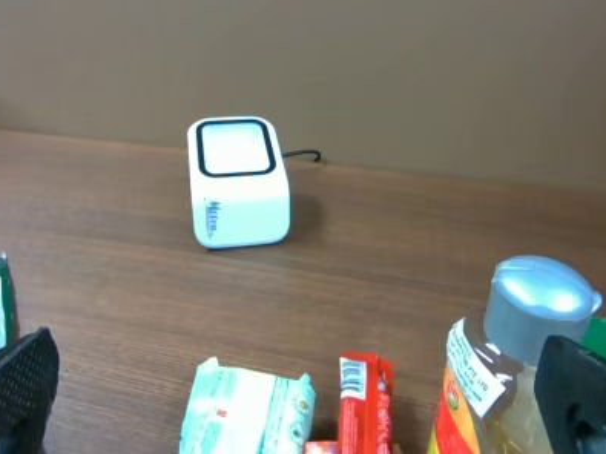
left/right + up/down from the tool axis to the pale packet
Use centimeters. 2.7 centimeters left, then 15.3 centimeters down.
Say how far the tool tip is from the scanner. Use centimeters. About 36.4 centimeters.
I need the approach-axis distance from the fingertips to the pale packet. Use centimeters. About 12.0 centimeters.
